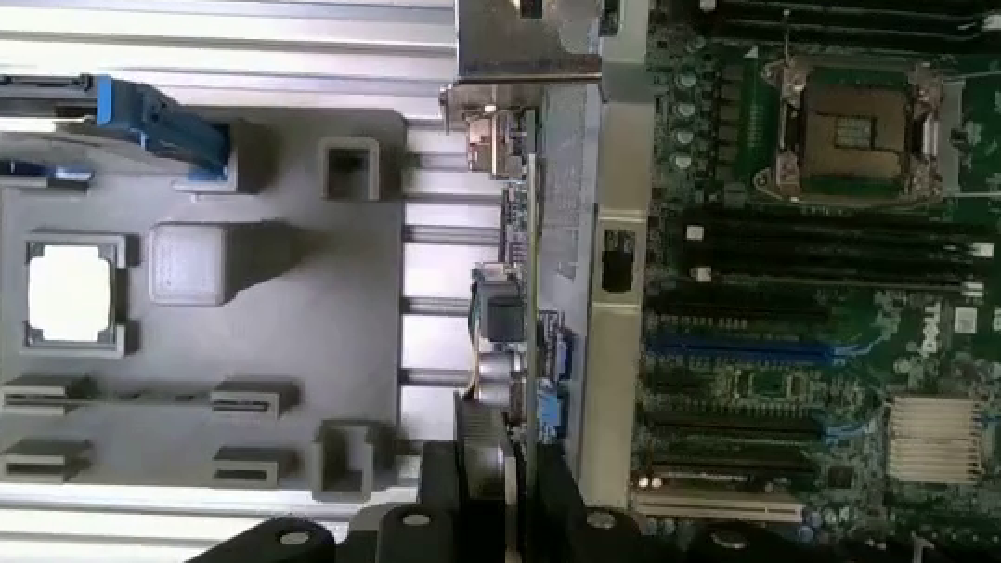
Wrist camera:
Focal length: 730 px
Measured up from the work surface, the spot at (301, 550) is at 30.3 cm.
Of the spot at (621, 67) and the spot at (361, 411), the spot at (621, 67) is higher.
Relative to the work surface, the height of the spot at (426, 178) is 0.0 cm.
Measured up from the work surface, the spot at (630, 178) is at 16.8 cm.
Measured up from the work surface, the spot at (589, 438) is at 16.8 cm.
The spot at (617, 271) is 16.7 cm above the work surface.
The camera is 39.8 cm above the work surface.
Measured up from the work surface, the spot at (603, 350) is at 16.8 cm.
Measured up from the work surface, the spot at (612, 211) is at 16.8 cm.
